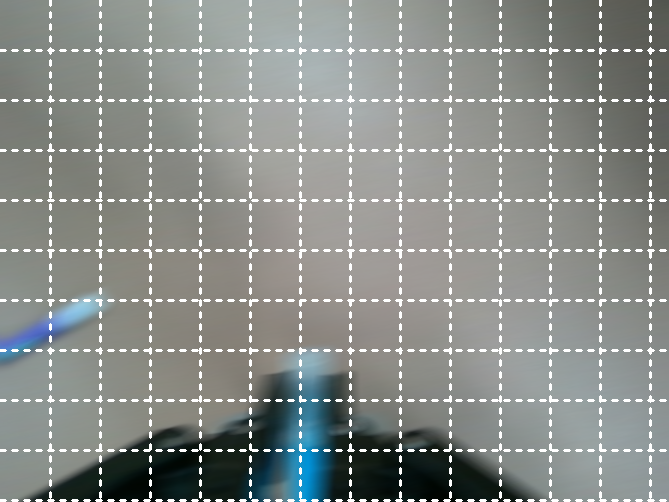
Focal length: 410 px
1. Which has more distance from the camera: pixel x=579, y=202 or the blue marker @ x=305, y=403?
pixel x=579, y=202
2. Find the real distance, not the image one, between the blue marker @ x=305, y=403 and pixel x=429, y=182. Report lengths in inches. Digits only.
7.6
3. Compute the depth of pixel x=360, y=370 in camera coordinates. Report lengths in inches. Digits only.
11.9
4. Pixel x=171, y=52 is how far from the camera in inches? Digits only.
11.9
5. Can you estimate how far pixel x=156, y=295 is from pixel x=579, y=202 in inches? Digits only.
12.6
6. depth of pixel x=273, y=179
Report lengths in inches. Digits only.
11.8
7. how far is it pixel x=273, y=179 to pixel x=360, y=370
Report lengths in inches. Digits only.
6.2
